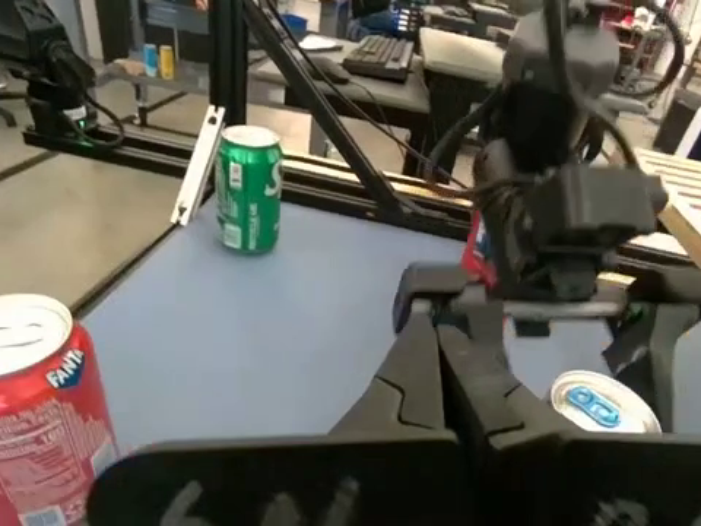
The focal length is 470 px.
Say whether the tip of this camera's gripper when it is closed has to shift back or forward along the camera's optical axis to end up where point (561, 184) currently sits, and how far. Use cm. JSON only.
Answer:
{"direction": "forward", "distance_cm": 10.8}

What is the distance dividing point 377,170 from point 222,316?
0.918ft

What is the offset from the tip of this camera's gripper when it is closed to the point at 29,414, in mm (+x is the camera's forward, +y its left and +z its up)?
(107, 158, -46)

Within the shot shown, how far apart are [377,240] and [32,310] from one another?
0.40m

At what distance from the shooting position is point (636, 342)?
25.6cm

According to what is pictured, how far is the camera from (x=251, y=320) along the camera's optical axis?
0.43 metres

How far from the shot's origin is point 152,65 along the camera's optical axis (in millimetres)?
2708

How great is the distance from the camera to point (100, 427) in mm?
256

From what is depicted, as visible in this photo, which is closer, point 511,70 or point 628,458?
point 628,458

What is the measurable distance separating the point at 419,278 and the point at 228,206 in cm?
29.2

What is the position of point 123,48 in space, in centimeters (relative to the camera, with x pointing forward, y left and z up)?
(296.1, 136.4, 129.3)

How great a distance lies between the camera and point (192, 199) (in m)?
0.57

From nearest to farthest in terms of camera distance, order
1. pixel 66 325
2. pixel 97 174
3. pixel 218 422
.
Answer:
1. pixel 66 325
2. pixel 218 422
3. pixel 97 174

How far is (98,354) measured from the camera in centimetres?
37.8

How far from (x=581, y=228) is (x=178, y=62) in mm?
3014

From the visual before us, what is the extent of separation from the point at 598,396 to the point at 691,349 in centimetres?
36.9

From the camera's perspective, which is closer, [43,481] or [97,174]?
[43,481]

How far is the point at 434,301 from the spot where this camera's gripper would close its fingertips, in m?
0.14

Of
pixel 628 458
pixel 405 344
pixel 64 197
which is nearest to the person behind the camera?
pixel 628 458

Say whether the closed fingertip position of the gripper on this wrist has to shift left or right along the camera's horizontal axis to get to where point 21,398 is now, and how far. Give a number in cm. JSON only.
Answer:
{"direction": "left", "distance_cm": 15.8}

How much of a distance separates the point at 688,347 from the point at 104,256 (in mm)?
1987

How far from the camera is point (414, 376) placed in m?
0.08

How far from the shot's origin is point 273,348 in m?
0.41

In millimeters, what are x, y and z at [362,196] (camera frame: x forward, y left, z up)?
(654, -19, 92)

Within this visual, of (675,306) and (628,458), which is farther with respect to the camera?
(675,306)

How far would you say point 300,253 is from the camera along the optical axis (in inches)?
21.12

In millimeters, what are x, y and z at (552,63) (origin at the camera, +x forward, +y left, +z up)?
(246, -109, 108)
